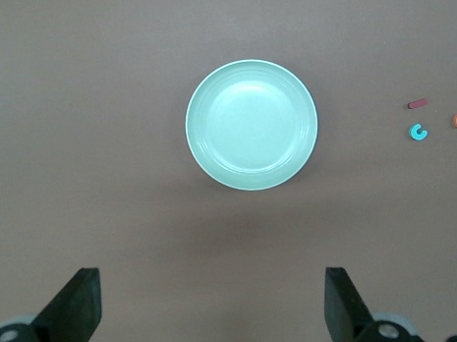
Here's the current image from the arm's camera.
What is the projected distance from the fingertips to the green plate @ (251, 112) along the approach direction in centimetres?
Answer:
42.9
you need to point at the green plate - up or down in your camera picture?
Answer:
up
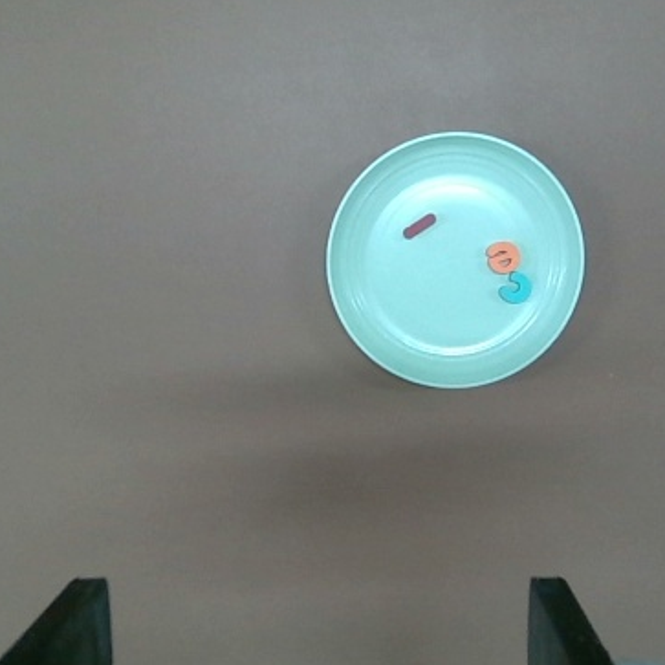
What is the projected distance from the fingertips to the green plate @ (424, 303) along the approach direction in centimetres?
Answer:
41.1
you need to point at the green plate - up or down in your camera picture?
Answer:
up
